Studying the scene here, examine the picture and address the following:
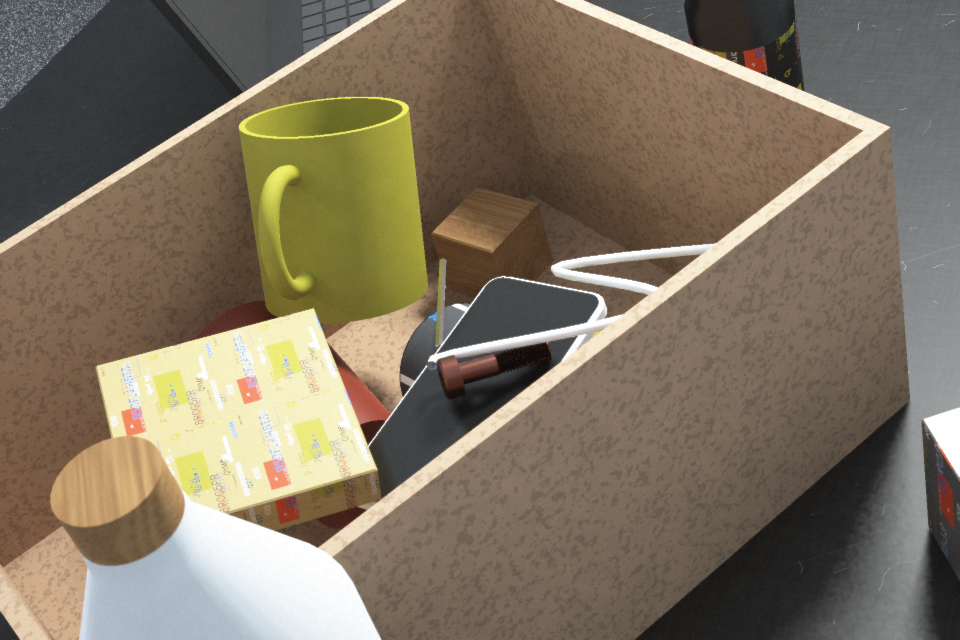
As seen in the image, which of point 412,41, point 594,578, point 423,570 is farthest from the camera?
point 412,41

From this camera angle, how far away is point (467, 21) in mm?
839

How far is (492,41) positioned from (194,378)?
29.6 centimetres

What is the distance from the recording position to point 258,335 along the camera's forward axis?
68.5cm

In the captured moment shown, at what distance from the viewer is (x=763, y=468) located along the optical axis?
678mm

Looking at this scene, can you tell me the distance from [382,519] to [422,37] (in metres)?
0.372

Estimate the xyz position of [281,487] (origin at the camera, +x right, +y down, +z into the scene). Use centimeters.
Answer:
(-8.3, 7.0, 61.8)

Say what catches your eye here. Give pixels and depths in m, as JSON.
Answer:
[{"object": "mug", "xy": [335, 207], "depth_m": 0.725}]

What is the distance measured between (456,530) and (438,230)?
31.8 centimetres

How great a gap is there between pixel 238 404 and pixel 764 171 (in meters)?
0.272

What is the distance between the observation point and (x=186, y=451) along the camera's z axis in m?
0.635

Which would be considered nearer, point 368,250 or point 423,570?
point 423,570

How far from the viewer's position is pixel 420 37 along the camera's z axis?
82.4cm

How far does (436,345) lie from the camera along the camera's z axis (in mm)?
716

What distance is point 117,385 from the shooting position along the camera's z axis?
66.5 centimetres

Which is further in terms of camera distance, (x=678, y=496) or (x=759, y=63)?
(x=759, y=63)

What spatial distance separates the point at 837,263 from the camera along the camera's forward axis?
64.4 centimetres

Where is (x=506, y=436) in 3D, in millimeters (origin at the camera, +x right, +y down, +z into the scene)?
(10, 44, 556)
